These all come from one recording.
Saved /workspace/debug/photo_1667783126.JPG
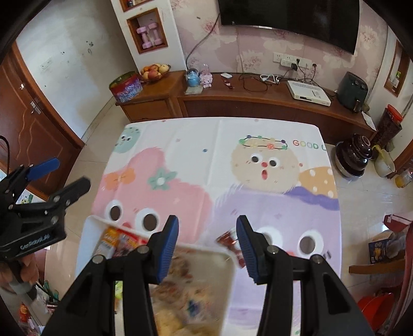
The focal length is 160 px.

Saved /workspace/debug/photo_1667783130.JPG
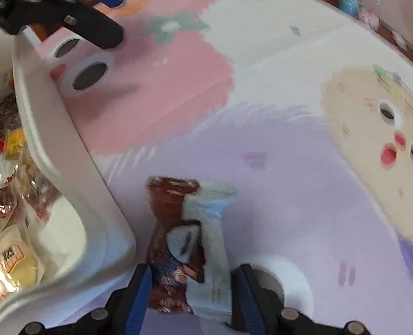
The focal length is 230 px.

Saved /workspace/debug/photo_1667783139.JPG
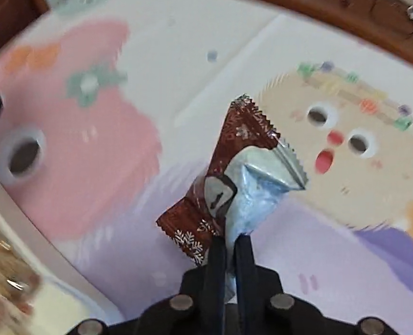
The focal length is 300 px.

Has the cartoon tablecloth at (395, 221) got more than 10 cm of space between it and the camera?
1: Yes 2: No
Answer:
1
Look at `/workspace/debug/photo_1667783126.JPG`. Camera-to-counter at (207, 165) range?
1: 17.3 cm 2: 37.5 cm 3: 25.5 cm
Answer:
2
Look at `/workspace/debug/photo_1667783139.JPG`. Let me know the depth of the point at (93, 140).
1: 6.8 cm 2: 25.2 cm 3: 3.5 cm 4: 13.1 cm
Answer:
2
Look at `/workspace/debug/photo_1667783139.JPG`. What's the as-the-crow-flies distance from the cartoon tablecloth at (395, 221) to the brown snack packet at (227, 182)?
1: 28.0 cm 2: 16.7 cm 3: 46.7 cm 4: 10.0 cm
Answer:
2
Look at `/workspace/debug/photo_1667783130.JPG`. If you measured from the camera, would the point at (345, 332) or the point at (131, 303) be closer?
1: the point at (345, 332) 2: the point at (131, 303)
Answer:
1
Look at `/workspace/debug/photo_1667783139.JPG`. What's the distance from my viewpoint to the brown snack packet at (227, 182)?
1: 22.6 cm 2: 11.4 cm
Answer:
2
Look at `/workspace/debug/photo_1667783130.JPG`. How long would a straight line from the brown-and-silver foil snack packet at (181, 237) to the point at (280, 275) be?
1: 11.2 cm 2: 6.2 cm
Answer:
2
